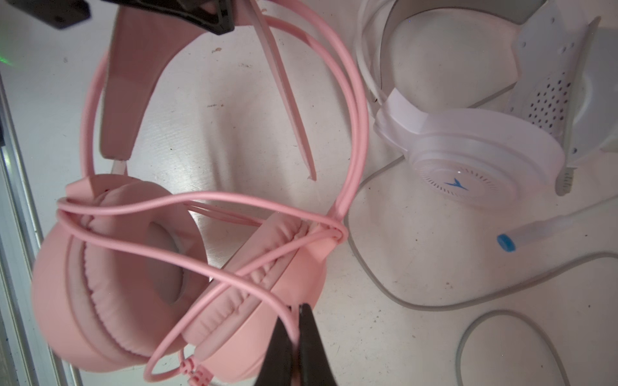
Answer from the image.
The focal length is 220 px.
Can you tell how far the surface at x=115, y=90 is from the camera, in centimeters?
Close to 12.1cm.

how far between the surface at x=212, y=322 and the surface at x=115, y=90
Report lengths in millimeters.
The distance is about 135mm.

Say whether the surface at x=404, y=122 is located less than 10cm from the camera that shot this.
no

